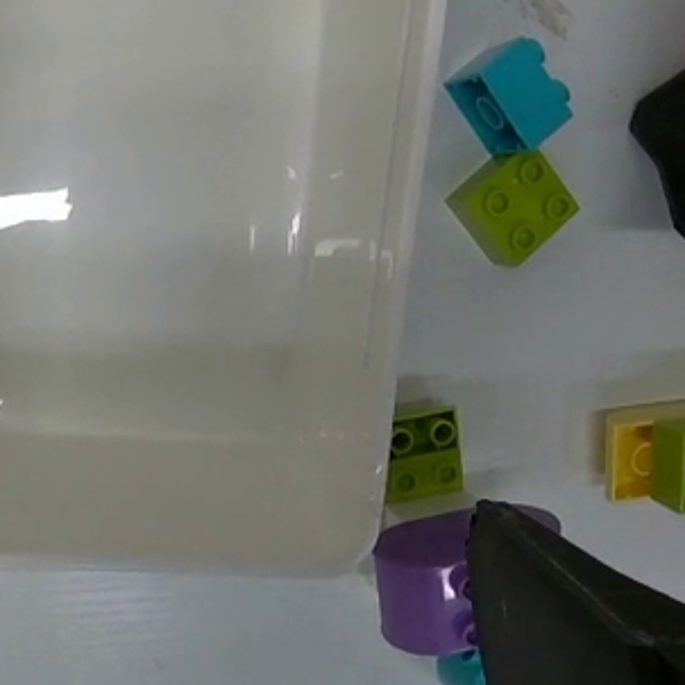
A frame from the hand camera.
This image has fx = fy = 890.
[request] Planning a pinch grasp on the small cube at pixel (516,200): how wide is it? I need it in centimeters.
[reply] I'd put it at 3.5 centimeters.
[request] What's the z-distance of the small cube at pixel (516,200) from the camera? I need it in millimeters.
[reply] It's 311 millimeters away.
